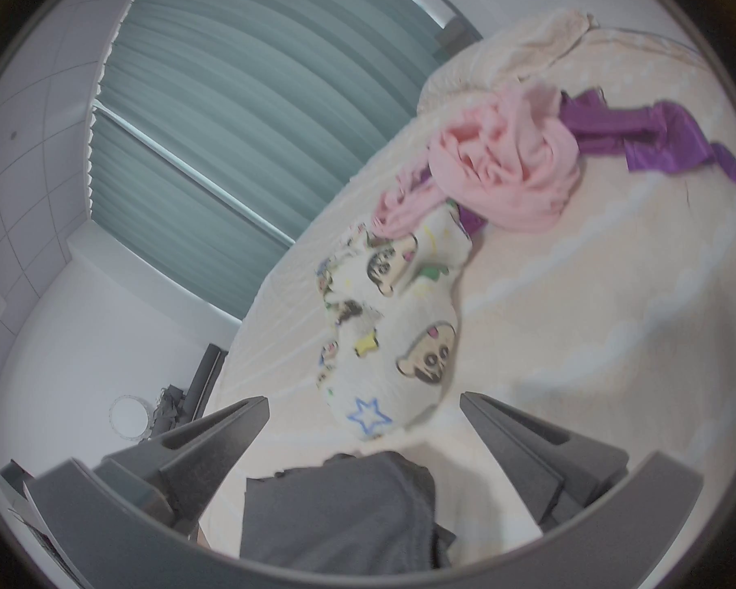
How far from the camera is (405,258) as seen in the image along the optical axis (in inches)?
6.55

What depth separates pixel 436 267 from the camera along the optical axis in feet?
0.575

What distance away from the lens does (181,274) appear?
1906mm

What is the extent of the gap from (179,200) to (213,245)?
523mm

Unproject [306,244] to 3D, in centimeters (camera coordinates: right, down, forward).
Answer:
(-27.3, -22.3, 90.1)

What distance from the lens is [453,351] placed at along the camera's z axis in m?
0.155

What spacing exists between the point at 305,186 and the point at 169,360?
7.758 feet

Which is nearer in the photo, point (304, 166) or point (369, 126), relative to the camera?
point (369, 126)

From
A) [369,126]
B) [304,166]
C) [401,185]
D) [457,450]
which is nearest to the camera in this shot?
[457,450]

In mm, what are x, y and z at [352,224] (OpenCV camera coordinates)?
(-25, -118, 349)

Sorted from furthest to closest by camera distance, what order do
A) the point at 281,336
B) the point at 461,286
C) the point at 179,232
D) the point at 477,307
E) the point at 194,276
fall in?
the point at 194,276 > the point at 179,232 > the point at 281,336 > the point at 461,286 > the point at 477,307

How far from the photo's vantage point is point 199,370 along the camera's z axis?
1.863 meters

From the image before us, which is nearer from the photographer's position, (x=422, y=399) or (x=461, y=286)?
(x=422, y=399)

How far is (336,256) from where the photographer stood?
0.977ft

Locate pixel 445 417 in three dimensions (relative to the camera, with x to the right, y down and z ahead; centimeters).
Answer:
(5.5, 8.6, 13.1)

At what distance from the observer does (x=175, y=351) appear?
180.7 cm

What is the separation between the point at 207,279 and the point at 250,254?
2.506 ft

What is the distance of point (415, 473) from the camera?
0.106 metres

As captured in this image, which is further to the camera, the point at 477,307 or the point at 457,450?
the point at 477,307

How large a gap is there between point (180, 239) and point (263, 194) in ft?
3.699

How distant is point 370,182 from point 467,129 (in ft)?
1.711

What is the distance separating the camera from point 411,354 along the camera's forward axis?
140 millimetres

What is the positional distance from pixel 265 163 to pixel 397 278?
152.8cm
